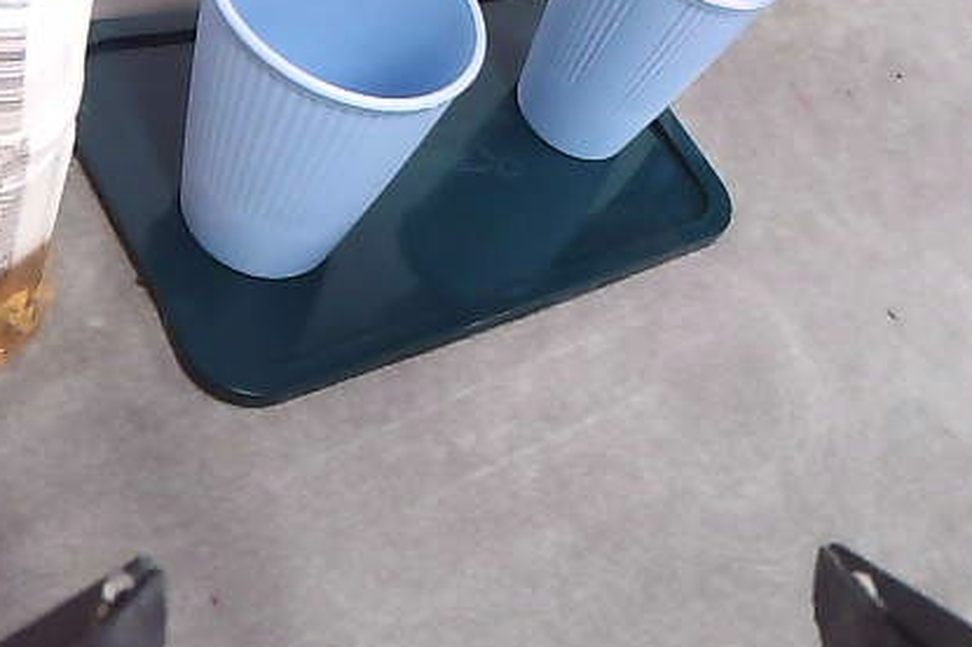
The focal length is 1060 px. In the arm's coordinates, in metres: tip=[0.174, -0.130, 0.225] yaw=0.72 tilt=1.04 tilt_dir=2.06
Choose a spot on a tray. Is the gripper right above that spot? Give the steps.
Tray: pixel (497, 270)
Going straight down, the gripper lands: below the image
Offset right in the image ≈ 0.074 m
Offset up in the image ≈ 0.220 m
Image right, in the arm's axes = (cos(yaw), sin(yaw)) = (cos(0.72), sin(0.72)) = (0.752, 0.659)
Image up, in the arm's axes = (-sin(yaw), cos(yaw)) = (-0.659, 0.752)
Move = offset right × image right + offset up × image up = 0.074 × (0.752, 0.659) + 0.220 × (-0.659, 0.752) = (-0.089, 0.214) m
Goal = tip + move = (0.174, -0.130) + (-0.089, 0.214) = (0.085, 0.084) m
Distance to move = √((-0.089)² + 0.214²) = 0.232 m
Lined up (within 0.02 m)? 0.232 ≥ 0.02, so no
